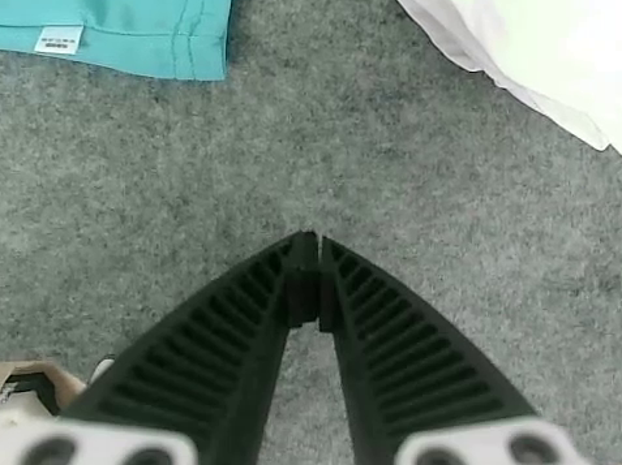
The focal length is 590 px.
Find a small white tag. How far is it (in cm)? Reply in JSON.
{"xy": [61, 41], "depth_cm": 22.1}
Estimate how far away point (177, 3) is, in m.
0.237
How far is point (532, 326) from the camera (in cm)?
28.9
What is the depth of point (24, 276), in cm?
23.8
